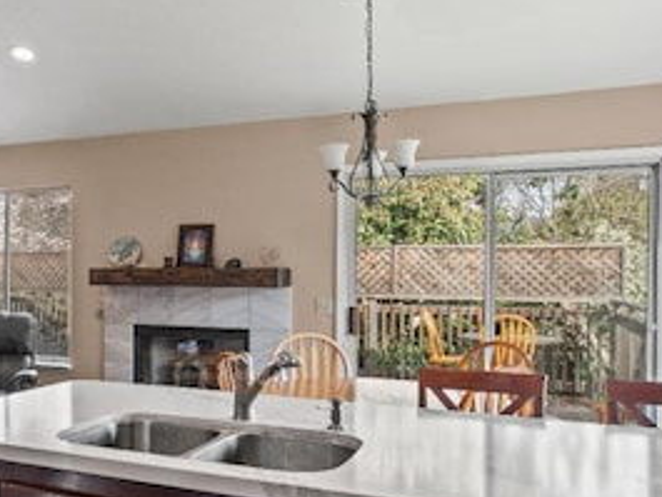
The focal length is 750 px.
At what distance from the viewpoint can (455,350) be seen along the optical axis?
5.62m

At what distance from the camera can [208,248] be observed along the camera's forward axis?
5890 millimetres

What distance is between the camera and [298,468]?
6.69 ft

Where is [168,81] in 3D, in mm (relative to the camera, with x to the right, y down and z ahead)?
(-1146, -1168, 5205)

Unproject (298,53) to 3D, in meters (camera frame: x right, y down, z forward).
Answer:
(-0.23, -1.21, 4.81)

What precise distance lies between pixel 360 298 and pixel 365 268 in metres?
0.22

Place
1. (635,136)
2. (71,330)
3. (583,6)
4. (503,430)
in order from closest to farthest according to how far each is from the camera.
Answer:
(503,430)
(583,6)
(635,136)
(71,330)

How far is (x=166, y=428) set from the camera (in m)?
2.16

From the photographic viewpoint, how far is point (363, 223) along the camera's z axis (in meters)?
5.75

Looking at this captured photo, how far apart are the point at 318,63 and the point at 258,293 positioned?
1.77 m

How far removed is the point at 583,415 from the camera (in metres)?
5.45

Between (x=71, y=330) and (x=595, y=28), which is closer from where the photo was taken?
(x=595, y=28)

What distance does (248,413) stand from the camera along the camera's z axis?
2.17m

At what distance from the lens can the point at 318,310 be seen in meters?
5.70

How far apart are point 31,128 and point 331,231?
269 centimetres

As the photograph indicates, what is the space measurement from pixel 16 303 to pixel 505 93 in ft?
14.7

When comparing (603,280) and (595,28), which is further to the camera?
(603,280)

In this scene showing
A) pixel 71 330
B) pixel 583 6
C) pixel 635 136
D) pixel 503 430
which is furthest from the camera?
pixel 71 330

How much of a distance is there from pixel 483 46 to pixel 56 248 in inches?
154

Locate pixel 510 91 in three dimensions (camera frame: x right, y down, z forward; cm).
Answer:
(112, -102, 534)

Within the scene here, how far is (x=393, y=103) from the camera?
5531 millimetres

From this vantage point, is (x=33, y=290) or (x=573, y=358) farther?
(x=33, y=290)

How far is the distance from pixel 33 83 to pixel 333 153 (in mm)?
2685
